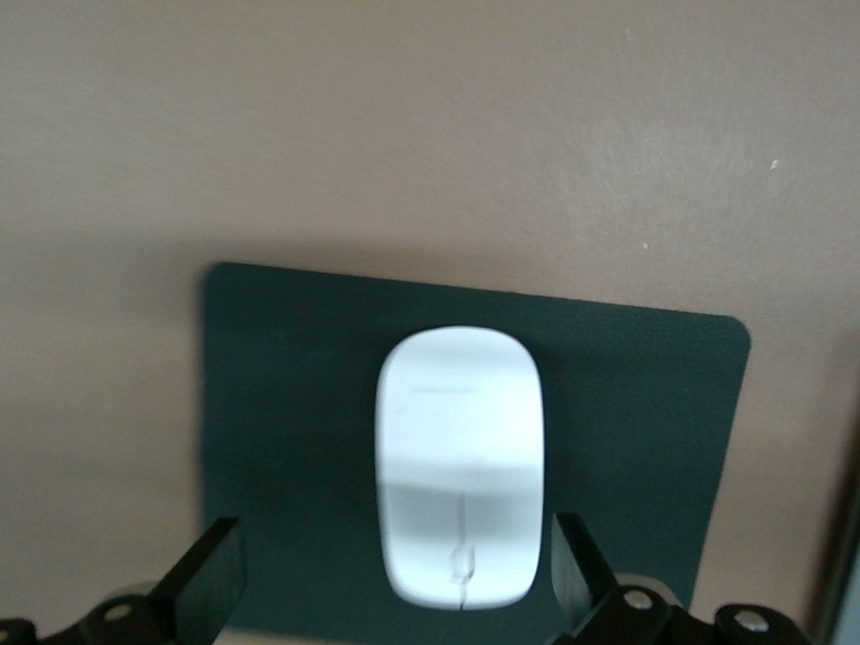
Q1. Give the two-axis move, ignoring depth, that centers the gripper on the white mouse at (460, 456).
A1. right: 1.9 cm; up: 1.6 cm

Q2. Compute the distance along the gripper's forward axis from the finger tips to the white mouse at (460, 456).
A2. 2.0 cm

